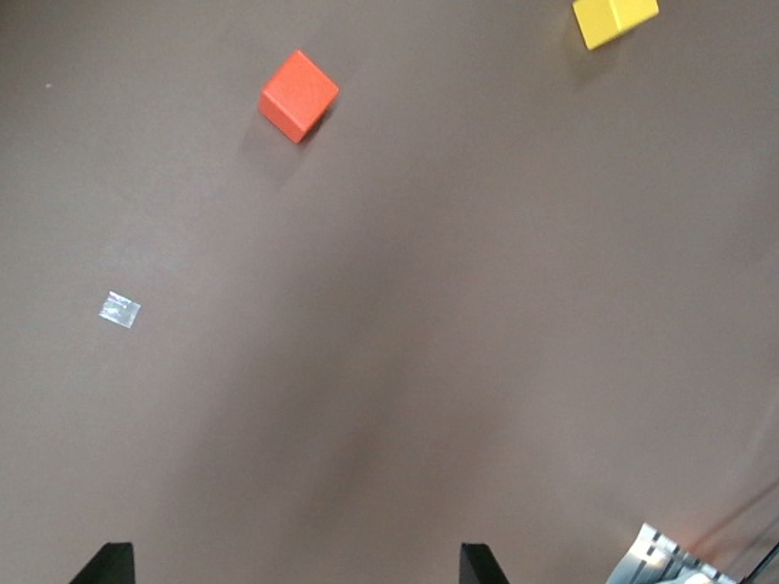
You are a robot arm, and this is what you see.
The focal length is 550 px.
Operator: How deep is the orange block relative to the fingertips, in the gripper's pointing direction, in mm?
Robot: Approx. 322 millimeters
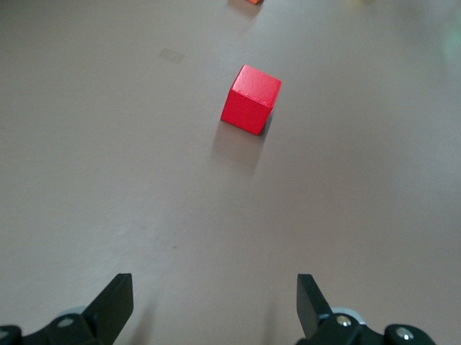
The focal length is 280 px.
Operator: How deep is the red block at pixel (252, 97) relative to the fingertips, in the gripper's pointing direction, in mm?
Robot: Approx. 139 millimeters
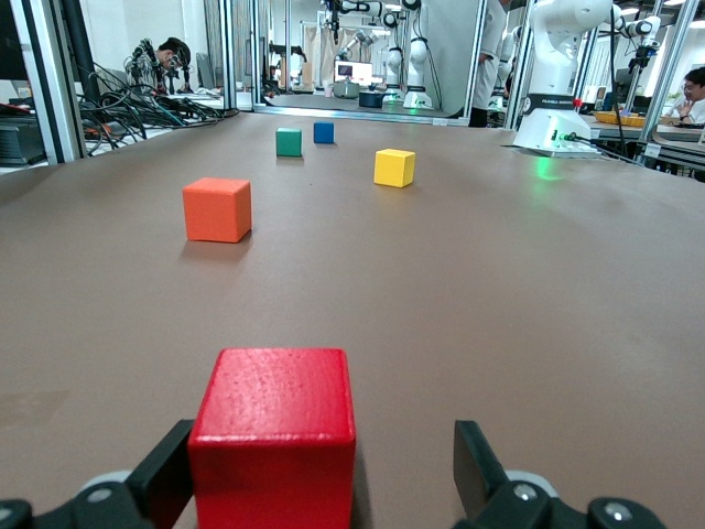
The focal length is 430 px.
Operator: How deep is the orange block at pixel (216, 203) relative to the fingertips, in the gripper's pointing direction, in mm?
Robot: Approx. 228 millimeters
